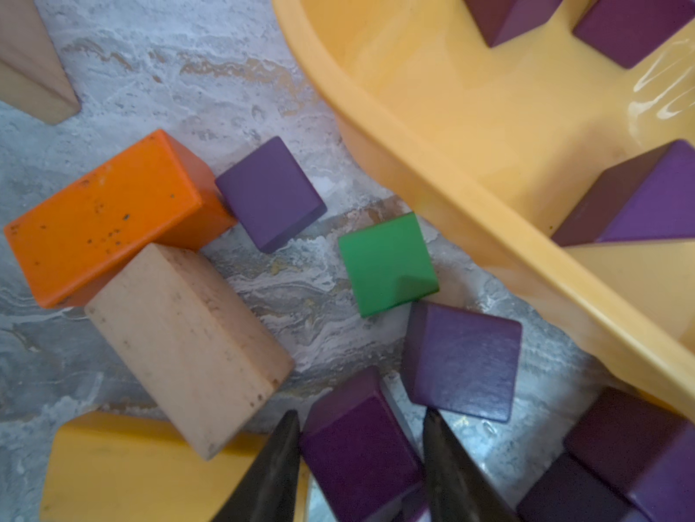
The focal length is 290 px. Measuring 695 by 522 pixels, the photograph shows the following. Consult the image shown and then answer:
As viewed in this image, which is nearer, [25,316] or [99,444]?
[99,444]

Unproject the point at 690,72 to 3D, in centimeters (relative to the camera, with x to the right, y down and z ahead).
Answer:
(14.5, -7.4, 11.5)

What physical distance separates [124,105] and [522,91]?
0.171 m

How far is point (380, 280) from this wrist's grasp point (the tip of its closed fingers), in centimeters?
4.4

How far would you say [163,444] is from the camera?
10.6 centimetres

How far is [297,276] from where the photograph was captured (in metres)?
0.122

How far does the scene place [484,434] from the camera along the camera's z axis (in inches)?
4.48

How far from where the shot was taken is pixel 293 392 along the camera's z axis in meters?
0.119

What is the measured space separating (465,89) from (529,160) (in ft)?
0.126

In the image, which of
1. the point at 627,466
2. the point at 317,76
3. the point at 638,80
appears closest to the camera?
the point at 317,76

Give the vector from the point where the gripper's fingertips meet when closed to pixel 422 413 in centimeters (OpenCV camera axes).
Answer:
(2.5, 0.8, 2.0)

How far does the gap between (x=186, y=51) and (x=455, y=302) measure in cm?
15.5

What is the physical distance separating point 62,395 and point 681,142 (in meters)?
0.237

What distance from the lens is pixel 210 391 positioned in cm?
9.1

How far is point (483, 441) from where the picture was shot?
114mm

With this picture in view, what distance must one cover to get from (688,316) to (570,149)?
0.252 feet

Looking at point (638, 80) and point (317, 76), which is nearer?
point (317, 76)

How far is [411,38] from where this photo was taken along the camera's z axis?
0.121m

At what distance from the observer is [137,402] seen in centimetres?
12.3

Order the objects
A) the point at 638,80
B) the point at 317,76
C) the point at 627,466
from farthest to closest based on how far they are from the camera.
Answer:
1. the point at 638,80
2. the point at 627,466
3. the point at 317,76

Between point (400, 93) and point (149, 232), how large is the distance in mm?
105

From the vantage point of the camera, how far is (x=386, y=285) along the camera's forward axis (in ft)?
0.345

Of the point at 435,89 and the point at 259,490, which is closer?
the point at 259,490

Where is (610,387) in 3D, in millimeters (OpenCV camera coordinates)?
(103, 46, 110)

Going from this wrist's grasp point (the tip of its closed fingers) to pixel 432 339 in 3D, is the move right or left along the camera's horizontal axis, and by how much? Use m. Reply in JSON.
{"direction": "right", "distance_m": 0.021}

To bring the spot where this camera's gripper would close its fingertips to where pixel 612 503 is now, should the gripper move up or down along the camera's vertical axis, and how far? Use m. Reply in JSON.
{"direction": "down", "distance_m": 0.021}

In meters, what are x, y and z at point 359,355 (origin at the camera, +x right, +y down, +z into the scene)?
(0.005, 0.035, 0.119)
